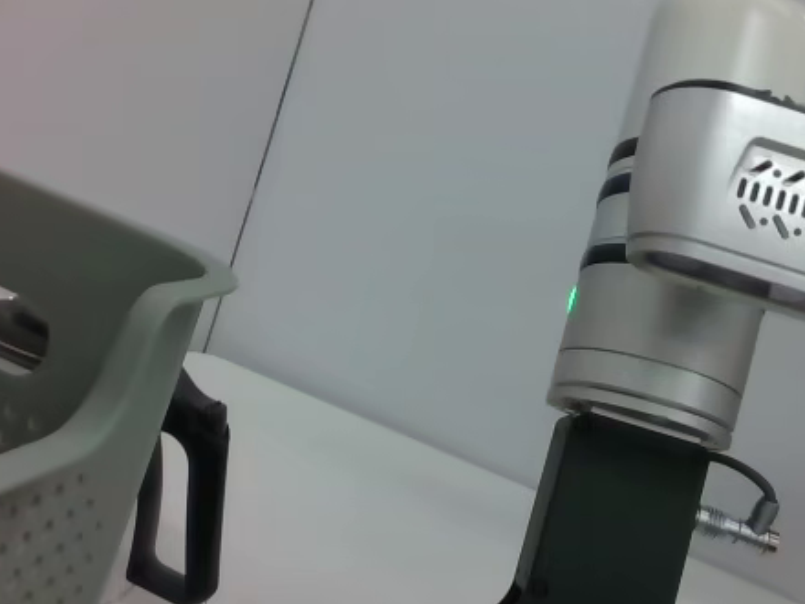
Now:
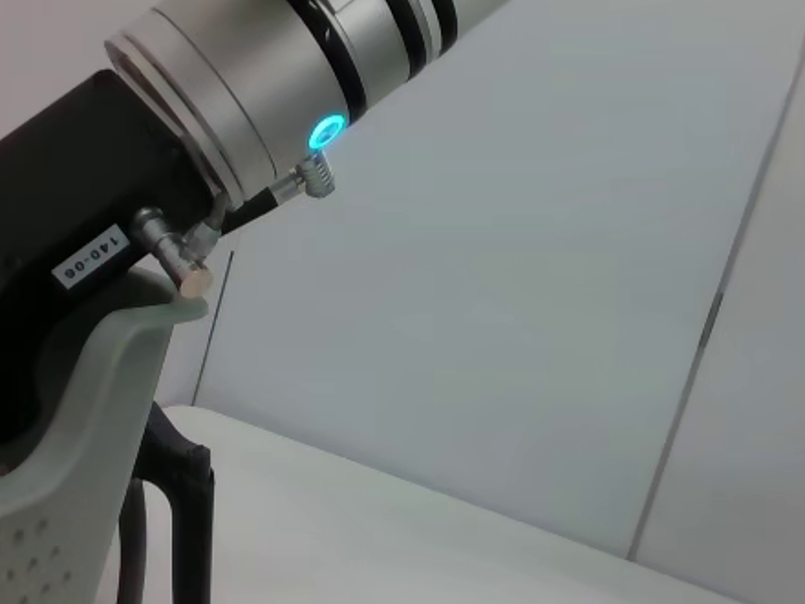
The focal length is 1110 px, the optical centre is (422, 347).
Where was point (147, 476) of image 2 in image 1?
[166, 428]
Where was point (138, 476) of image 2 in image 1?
[161, 431]
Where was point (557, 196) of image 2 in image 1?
[572, 168]
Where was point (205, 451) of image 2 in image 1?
[222, 407]
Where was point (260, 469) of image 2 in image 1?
[269, 420]
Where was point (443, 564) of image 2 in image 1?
[442, 522]
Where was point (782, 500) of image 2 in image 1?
[773, 477]
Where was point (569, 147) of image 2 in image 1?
[588, 120]
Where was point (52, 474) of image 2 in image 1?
[93, 435]
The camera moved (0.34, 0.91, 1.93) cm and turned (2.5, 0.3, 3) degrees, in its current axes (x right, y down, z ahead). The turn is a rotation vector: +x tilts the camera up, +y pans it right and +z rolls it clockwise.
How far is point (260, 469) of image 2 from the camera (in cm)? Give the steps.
Same point in image 1: (269, 420)
Lens distortion: small
Corrected for the turn = (269, 420) rotated by (-2.5, -0.3, -3) degrees = (268, 477)
Parallax in x = 268 − 260 = 8 px, too small to triangulate
Estimated depth ≈ 83.3 cm
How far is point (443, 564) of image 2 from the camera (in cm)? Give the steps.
Same point in image 1: (442, 522)
Lens distortion: small
Corrected for the turn = (442, 522) rotated by (-2.5, -0.3, -3) degrees = (447, 571)
Parallax in y = 571 − 564 = 7 px, too small to triangulate
Estimated depth ≈ 74.2 cm
